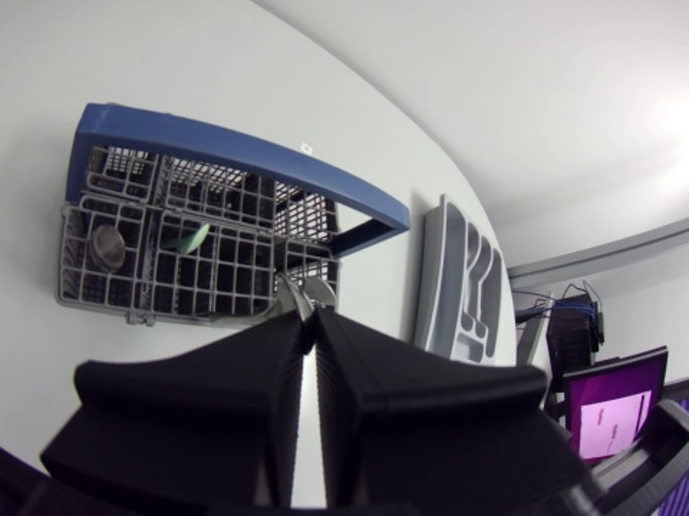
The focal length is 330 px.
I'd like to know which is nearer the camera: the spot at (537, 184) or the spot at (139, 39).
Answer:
spot at (139, 39)
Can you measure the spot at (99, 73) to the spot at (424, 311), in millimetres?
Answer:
584
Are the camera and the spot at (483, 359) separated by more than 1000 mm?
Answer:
No.
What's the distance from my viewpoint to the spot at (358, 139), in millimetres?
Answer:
543
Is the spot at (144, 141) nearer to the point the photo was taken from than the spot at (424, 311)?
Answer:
Yes.
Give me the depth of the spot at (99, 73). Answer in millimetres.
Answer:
257
